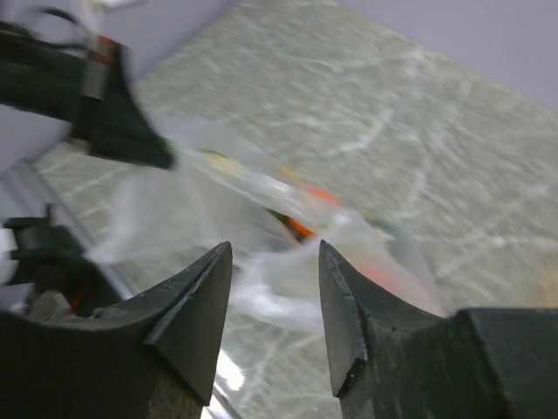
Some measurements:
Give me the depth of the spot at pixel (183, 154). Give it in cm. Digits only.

34.6

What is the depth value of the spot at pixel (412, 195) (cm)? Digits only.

55.7

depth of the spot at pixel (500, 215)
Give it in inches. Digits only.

20.8

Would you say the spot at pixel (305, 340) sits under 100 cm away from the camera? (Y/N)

Y

